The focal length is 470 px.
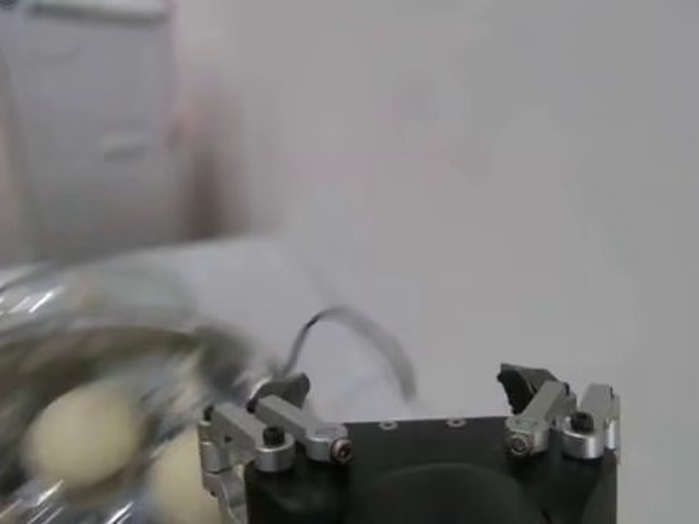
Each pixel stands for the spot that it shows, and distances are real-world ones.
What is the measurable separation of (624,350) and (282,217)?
0.612 meters

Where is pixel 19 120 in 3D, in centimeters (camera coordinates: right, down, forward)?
(-59.9, -25.7, 89.4)

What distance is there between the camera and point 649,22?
12.03 inches

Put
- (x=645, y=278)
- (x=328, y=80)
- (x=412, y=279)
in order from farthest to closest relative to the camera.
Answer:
1. (x=328, y=80)
2. (x=412, y=279)
3. (x=645, y=278)

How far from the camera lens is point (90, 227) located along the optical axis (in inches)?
41.58

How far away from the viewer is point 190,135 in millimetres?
1119

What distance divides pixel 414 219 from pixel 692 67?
12.38 inches

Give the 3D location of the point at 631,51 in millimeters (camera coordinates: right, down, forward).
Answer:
(199, -148, 318)

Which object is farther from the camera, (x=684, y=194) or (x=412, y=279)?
(x=412, y=279)

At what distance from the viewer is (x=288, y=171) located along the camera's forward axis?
798 mm

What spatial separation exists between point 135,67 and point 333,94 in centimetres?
49.5

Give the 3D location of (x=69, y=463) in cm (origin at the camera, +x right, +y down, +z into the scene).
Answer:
(-21.8, 15.7, 37.5)

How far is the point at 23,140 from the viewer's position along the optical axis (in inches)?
35.87

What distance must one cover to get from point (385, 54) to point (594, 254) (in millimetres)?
343

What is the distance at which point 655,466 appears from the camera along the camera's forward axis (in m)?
0.348

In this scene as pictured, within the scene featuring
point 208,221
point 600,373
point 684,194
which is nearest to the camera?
point 684,194

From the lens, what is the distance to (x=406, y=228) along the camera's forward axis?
578mm

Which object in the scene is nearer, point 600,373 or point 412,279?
point 600,373

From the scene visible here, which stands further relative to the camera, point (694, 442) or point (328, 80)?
point (328, 80)

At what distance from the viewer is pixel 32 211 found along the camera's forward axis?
3.225 feet

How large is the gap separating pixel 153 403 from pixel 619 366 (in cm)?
40.1

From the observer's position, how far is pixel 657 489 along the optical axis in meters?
0.351

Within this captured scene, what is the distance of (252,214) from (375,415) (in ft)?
1.555
